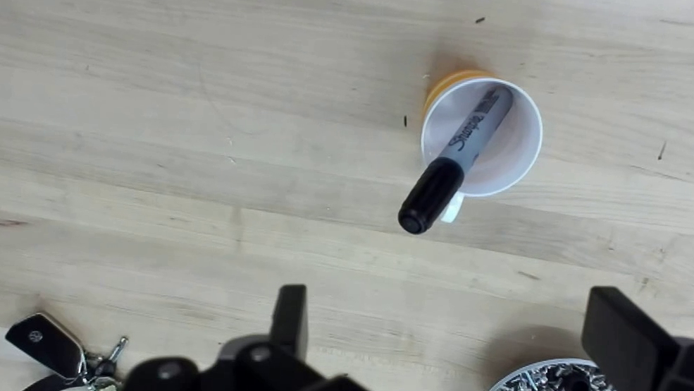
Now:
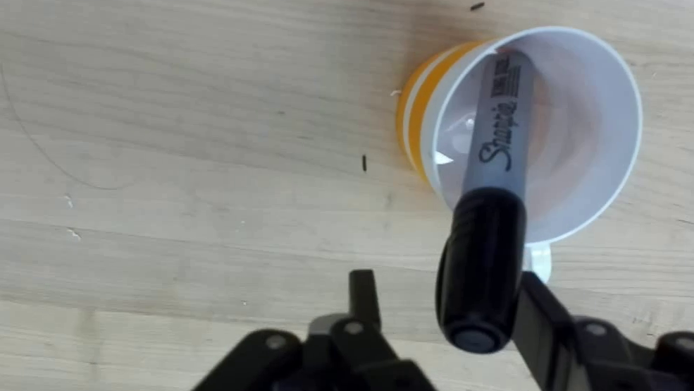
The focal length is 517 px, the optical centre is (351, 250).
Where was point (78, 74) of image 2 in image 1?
[239, 67]
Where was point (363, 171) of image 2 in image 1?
[404, 126]
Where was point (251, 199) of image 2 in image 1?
[334, 142]
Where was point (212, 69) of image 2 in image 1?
[314, 63]
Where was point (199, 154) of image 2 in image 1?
[304, 114]
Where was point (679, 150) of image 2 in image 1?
[629, 115]
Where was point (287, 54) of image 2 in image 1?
[358, 53]
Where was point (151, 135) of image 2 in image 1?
[277, 103]
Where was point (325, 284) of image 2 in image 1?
[378, 199]
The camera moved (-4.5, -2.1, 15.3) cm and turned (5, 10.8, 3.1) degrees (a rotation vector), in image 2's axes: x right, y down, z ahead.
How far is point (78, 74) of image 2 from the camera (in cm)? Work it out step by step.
Same point in image 1: (239, 67)
Lens distortion: small
With the camera's turn undone = (239, 67) rotated by (-5, -10.8, -3.1) degrees = (127, 116)
Parallax in x = 127 - 78 = 49 px
Pixels from centre = 127 - 351 = -224 px
Depth = (focal length · move right - pixels from centre · move ahead) / parallax = (517 · (-4.5) - (-224) · 15.3) / 49 = (-2326.5 - (-3427.2)) / 49 = 1100.7 / 49 = 22.5 cm
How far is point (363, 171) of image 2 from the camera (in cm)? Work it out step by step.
Same point in image 1: (404, 126)
Lens distortion: small
With the camera's turn undone = (404, 126) rotated by (-5, -10.8, -3.1) degrees = (301, 173)
Parallax in x = 301 - 363 = -62 px
Pixels from centre = 301 - 351 = -50 px
Depth = (focal length · move right - pixels from centre · move ahead) / parallax = (517 · (-4.5) - (-50) · 15.3) / (-62) = (-2326.5 - (-765)) / (-62) = -1561.5 / (-62) = 25.2 cm
